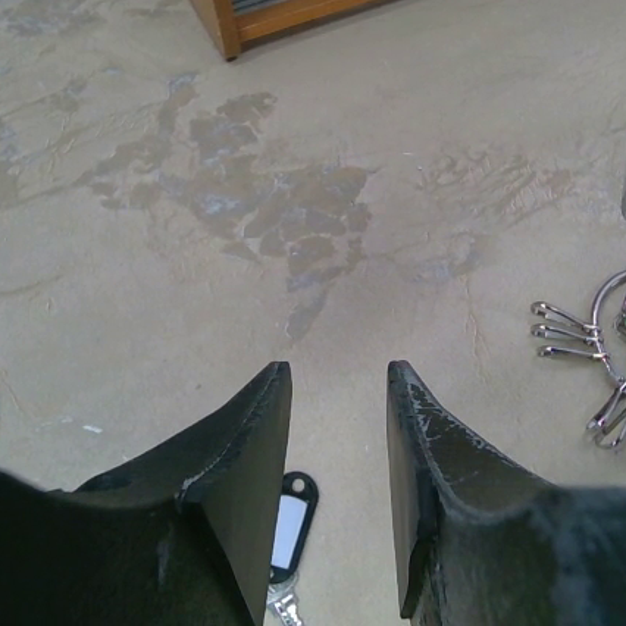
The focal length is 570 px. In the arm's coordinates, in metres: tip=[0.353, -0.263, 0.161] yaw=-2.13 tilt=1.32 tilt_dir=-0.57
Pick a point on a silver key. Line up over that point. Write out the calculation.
Silver key: pixel (282, 597)
Where the gripper would land: (343, 471)
Gap right in the image: about -0.027 m
Gap up in the image: about -0.053 m
Image right, in the arm's axes = (cos(yaw), sin(yaw)) = (cos(-2.13), sin(-2.13)) = (-0.531, -0.848)
Image up, in the arm's axes = (-sin(yaw), cos(yaw)) = (0.848, -0.531)
Move = gap right * image right + gap up * image up = -0.027 * (-0.531, -0.848) + (-0.053) * (0.848, -0.531) = (-0.031, 0.051) m
Target = tip + move = (0.353, -0.263) + (-0.031, 0.051) = (0.322, -0.212) m
Length of the move = sqrt((-0.031)^2 + 0.051^2) = 0.060 m
Lined up to begin with (within 0.02 m)? 0.060 >= 0.02, so no
